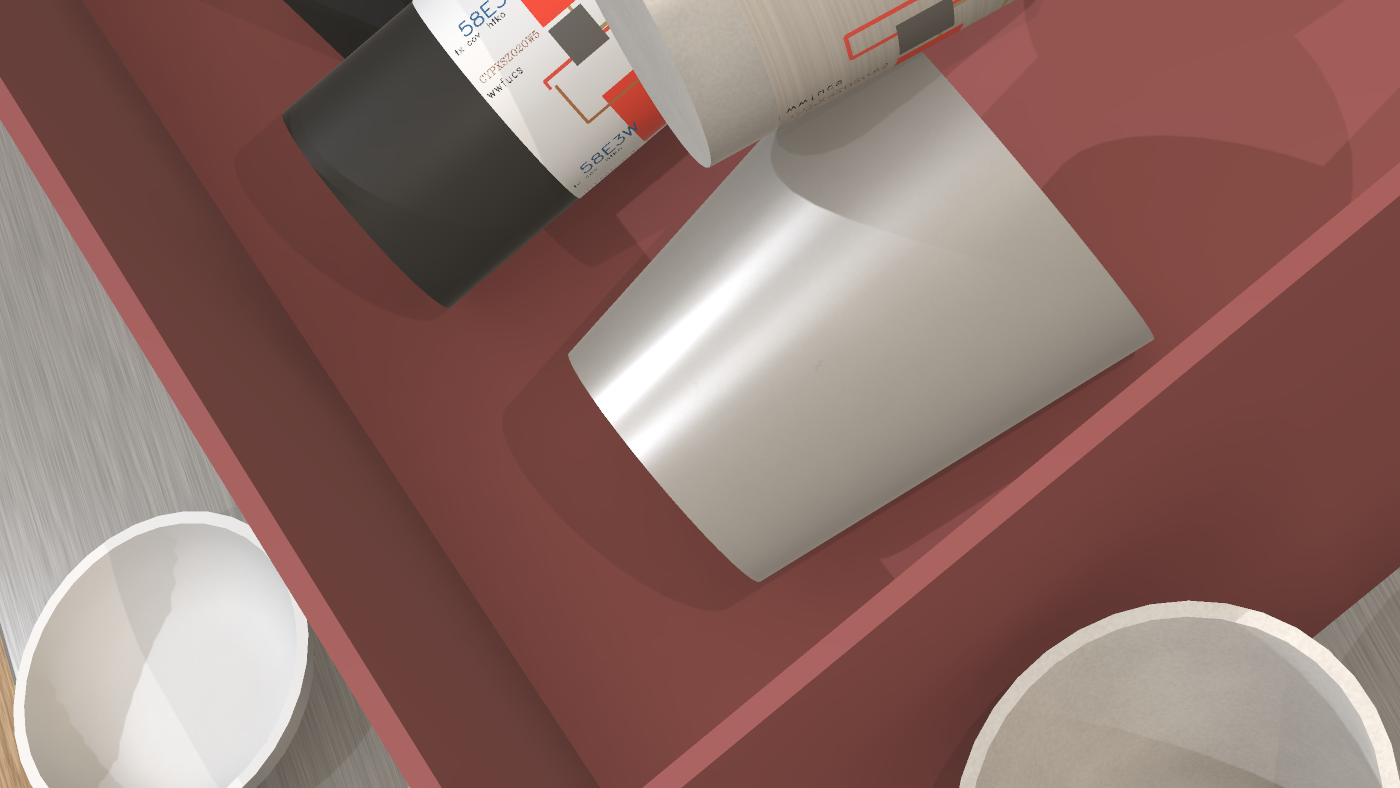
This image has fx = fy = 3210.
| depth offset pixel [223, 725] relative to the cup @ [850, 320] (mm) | 117 |
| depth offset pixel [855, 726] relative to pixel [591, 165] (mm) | -160 |
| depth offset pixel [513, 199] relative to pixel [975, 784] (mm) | 159 |
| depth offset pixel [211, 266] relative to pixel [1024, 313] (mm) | 117 |
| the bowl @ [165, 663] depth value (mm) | 761 |
